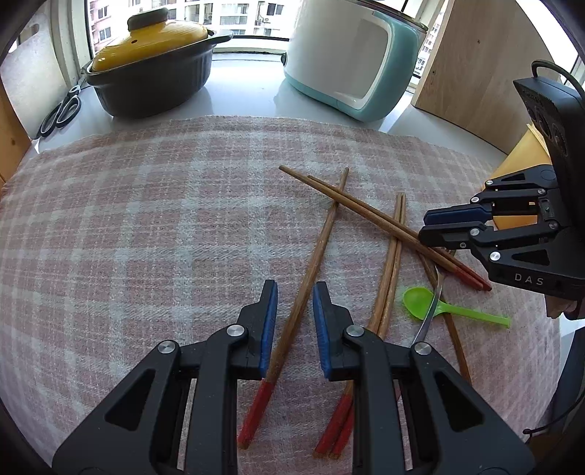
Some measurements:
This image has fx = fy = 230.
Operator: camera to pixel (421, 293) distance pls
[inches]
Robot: It's 5.7 inches away.
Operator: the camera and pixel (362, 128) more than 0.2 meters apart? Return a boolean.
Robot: true
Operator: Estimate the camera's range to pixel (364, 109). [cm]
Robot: Its depth is about 20.4 centimeters.
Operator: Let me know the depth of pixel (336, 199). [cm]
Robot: Around 16.7 centimeters.
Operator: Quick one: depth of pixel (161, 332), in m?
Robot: Estimated at 0.106 meters.
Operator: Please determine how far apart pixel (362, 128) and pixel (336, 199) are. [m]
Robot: It's about 0.132 meters.
